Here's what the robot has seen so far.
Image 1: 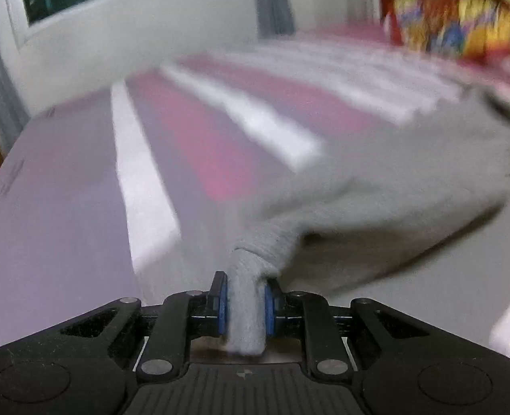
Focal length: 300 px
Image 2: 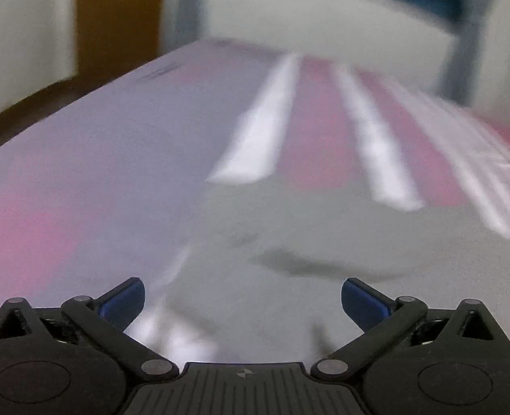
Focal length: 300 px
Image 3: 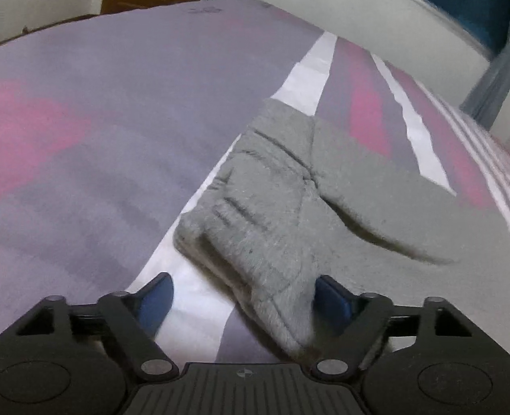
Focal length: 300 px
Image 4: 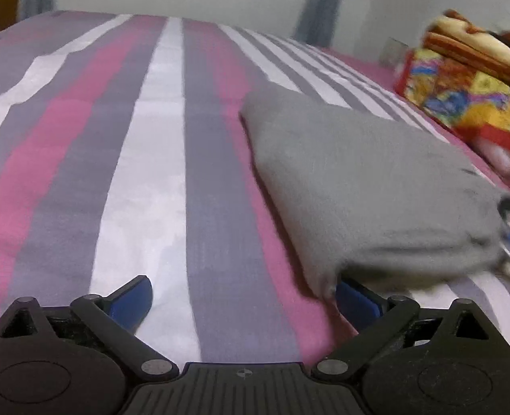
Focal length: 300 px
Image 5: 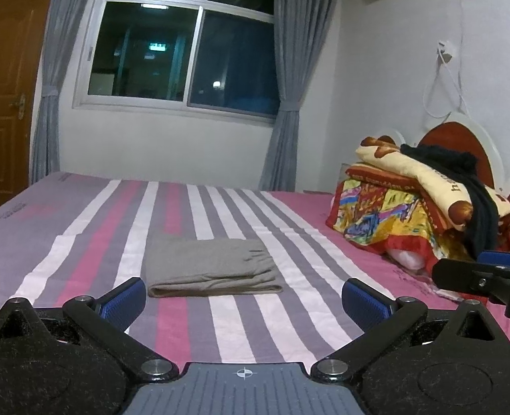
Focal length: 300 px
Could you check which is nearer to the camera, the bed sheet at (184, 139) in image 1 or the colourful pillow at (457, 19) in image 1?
the bed sheet
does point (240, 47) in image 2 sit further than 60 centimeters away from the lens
yes
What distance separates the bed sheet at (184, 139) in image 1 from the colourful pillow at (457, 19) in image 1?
94.4 centimeters
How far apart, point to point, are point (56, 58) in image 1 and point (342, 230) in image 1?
186.1 centimeters
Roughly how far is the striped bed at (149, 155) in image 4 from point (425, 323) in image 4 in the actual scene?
20.6 centimeters
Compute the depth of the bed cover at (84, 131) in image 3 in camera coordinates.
16.5 centimeters
